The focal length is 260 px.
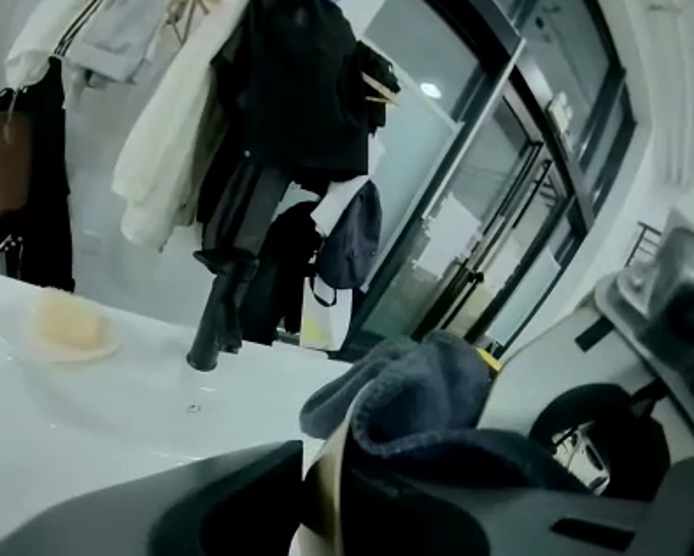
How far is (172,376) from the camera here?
28.2 cm

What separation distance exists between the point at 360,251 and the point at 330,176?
25.7cm

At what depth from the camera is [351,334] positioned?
194.6 cm

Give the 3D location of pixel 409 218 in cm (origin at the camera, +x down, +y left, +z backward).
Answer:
(-39.0, -40.5, -173.2)

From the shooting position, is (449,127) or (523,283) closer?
(449,127)

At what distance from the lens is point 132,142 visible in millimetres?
434

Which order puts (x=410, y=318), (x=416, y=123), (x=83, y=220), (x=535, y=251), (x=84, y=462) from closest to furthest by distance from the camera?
(x=84, y=462) → (x=83, y=220) → (x=416, y=123) → (x=410, y=318) → (x=535, y=251)

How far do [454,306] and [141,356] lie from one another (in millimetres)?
2373

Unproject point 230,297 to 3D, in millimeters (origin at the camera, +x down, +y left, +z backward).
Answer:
(20, 135, -287)

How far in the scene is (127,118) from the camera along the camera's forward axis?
659 mm

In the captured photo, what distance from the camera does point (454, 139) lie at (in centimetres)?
162.5

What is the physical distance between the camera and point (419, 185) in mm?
1696

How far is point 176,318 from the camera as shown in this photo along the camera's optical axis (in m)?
1.04

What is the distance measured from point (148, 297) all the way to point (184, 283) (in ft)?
0.59

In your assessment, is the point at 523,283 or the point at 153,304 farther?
the point at 523,283

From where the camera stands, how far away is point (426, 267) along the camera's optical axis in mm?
1994

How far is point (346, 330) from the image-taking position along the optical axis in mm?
1058

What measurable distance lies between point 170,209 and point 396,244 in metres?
1.38

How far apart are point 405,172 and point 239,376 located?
1579 millimetres

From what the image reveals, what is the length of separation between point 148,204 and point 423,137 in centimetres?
154.5

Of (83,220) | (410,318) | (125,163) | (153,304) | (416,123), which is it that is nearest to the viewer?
(125,163)

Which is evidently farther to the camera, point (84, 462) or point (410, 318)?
point (410, 318)

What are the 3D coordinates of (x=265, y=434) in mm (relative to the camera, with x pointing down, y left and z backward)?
(225, 114, -327)
